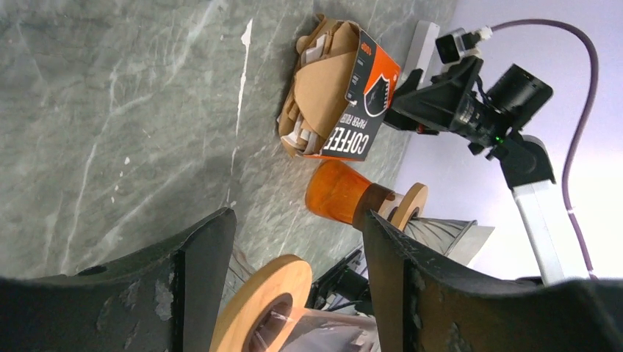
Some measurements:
1. Compute the depth of the surface at (456, 172) in camera coordinates. Answer in centimetres.
~81.1 cm
2. Compute the depth of the surface at (256, 155) in camera coordinates. Answer in centimetres.
~33.2 cm
3. Compute the depth of the surface at (555, 156) in camera coordinates. Answer in centimetres.
~68.9 cm
4. Compute the depth of the surface at (404, 277) in camera coordinates. Answer in centimetres.
~8.3 cm
5. Compute the depth of the surface at (67, 34) in camera coordinates. Answer in centimetres.
~16.7 cm
6. Compute the depth of the surface at (285, 84) in camera coordinates. Answer in centimetres.
~32.7 cm
7. What's the distance to the surface at (267, 180) from the camera position, in centimetres?
~36.8 cm
8. I'm wondering how far the surface at (67, 34) is from the surface at (555, 156). Answer in centimetres.
~84.7 cm
